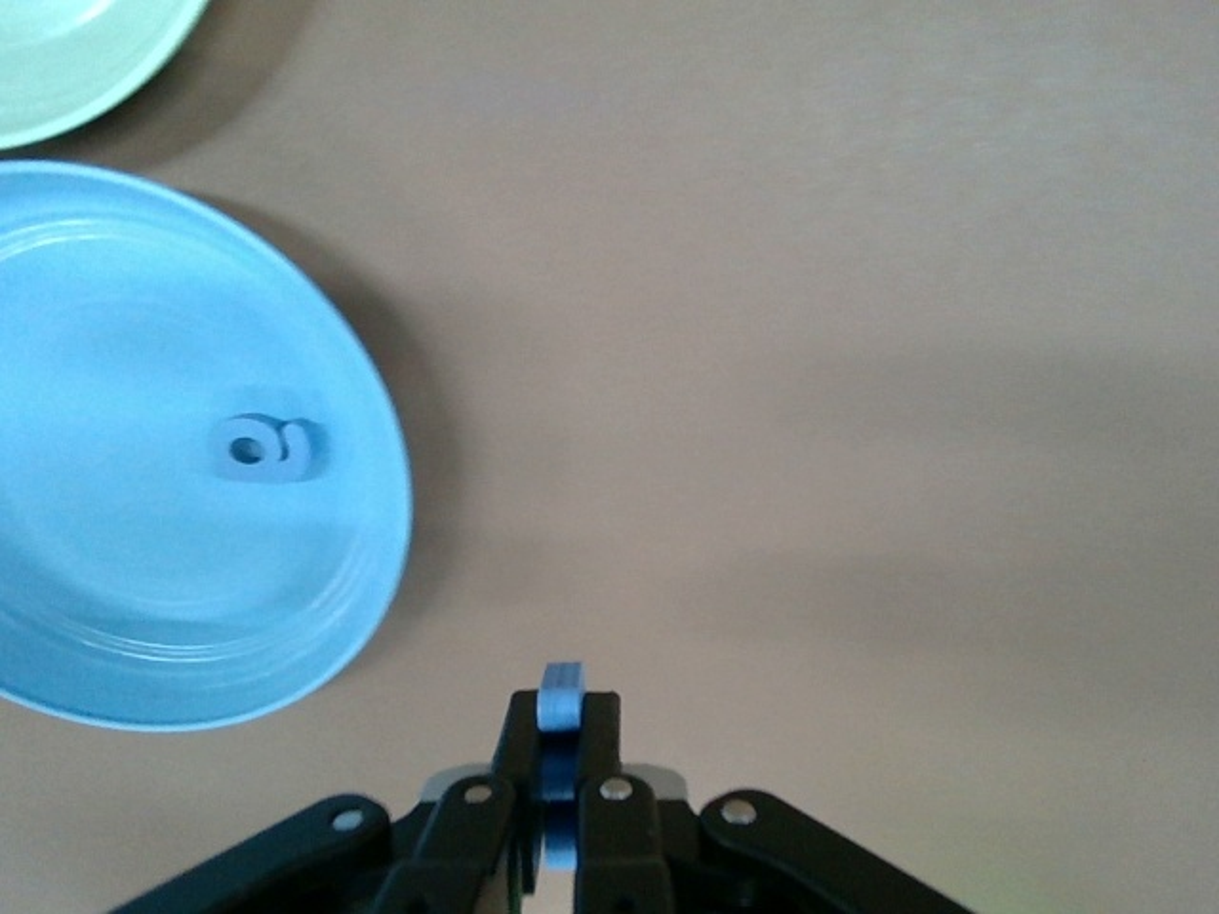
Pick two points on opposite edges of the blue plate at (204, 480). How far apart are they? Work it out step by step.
Real size: about 18.5 cm
Opposite edges: (205, 208), (205, 726)
Apparent size = 726 - 208 = 518 px
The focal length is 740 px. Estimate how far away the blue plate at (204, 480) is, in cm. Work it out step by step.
Depth = focal length * real size / apparent size = 740 * 18.5 / 518 = 26.4 cm
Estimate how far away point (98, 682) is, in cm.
27.9
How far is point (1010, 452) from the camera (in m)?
0.282
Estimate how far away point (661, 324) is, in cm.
26.5
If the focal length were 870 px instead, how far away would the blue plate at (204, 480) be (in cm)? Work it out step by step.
Depth = focal length * real size / apparent size = 870 * 18.5 / 518 = 31.1 cm
